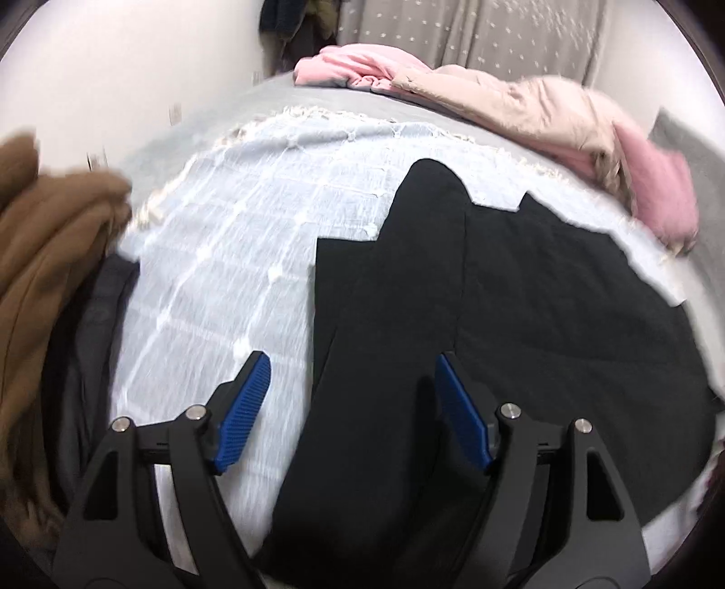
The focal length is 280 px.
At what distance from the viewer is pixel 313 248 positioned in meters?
0.23

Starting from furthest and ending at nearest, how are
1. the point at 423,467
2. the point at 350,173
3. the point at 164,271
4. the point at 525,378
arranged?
the point at 350,173 > the point at 164,271 > the point at 525,378 > the point at 423,467

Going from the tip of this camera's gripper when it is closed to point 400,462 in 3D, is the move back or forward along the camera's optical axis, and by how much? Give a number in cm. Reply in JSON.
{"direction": "back", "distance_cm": 2.5}

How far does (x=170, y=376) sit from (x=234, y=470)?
0.07 metres

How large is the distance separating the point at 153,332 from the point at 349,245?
0.16m

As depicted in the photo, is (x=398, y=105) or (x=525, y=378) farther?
(x=398, y=105)

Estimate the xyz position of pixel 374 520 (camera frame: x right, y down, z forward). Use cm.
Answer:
(0.8, 9.4, 8.6)

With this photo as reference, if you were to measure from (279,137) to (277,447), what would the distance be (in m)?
0.40

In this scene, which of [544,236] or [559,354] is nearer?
[559,354]

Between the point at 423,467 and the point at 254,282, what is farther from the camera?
the point at 254,282

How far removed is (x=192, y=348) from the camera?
0.514 ft

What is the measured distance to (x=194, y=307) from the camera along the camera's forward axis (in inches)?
6.99

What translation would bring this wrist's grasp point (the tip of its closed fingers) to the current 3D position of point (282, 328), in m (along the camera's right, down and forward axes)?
(-0.046, -0.011, 0.046)

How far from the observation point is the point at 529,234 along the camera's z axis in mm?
235

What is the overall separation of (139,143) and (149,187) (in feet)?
3.65

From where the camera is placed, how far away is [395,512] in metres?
0.09

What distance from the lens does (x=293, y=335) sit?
6.84 inches

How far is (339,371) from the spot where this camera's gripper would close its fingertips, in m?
0.01

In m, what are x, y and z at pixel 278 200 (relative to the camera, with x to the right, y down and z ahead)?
(-0.080, -0.097, 0.276)

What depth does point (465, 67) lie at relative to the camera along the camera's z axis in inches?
64.24

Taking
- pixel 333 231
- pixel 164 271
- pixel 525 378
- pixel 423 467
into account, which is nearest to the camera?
pixel 423 467

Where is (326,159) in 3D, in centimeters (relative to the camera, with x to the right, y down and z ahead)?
(-3.9, -18.3, 35.2)

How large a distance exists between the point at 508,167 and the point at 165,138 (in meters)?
0.70

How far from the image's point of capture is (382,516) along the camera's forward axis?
0.287 ft

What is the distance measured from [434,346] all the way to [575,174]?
0.91 m

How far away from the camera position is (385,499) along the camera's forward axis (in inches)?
3.67

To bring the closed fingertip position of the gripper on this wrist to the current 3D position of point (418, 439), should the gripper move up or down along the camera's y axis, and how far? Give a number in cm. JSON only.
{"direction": "down", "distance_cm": 3.3}
